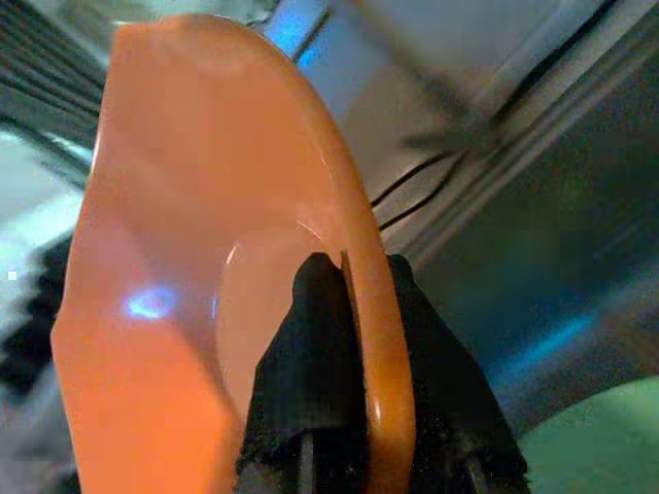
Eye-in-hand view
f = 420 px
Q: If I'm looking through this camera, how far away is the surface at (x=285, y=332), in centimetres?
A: Approximately 6.7 cm
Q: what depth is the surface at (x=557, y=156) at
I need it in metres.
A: Approximately 0.324 m
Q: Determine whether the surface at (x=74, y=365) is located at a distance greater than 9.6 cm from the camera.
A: Yes
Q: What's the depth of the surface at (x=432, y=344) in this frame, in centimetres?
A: Approximately 6.3 cm
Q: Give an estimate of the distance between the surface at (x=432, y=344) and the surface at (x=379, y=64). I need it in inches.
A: Approximately 14.4 in
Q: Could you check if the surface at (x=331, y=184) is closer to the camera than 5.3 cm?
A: No
